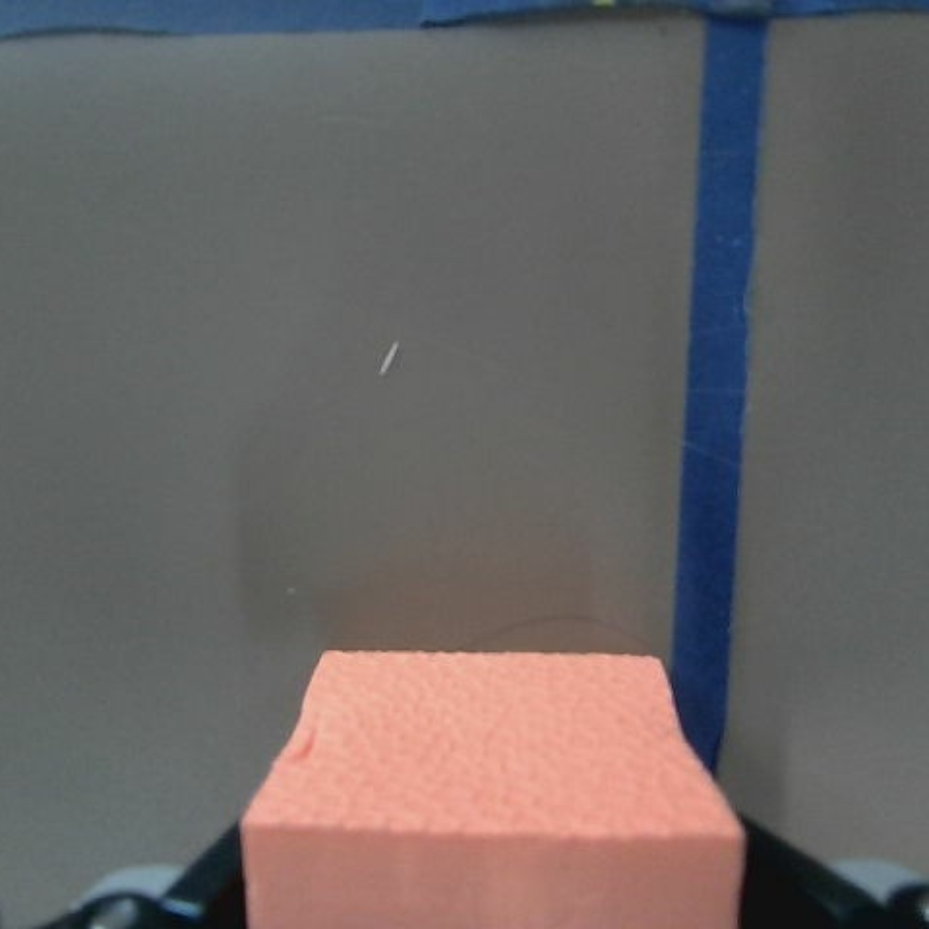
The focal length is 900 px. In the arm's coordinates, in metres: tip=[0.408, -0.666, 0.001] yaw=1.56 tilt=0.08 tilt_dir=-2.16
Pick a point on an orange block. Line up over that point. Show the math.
Orange block: at (446, 792)
Where the gripper would land: (475, 787)
Gap right in the picture ≈ -0.003 m
Gap up in the picture ≈ 0.021 m
Picture right, in the arm's axes = (cos(yaw), sin(yaw)) = (cos(1.56), sin(1.56)) = (0.011, 1.000)
Picture up, in the arm's axes = (-sin(yaw), cos(yaw)) = (-1.000, 0.011)
Move = gap right * picture right + gap up * picture up = -0.003 * (0.011, 1.000) + 0.021 * (-1.000, 0.011) = (-0.021, -0.003) m
New position = tip + move = (0.408, -0.666) + (-0.021, -0.003) = (0.387, -0.669) m
Distance to move = sqrt((-0.021)^2 + (-0.003)^2) = 0.021 m
Lined up already (within 0.02 m)? 0.021 >= 0.02, so no
